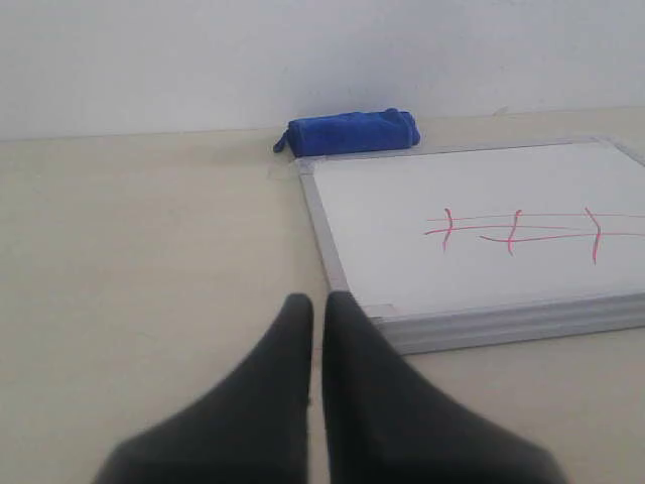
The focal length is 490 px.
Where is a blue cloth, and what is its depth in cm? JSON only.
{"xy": [352, 132], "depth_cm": 59.1}
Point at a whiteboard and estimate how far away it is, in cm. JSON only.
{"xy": [484, 227], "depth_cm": 47.2}
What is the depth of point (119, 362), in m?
0.342
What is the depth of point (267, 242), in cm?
45.6
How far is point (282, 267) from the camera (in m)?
0.425
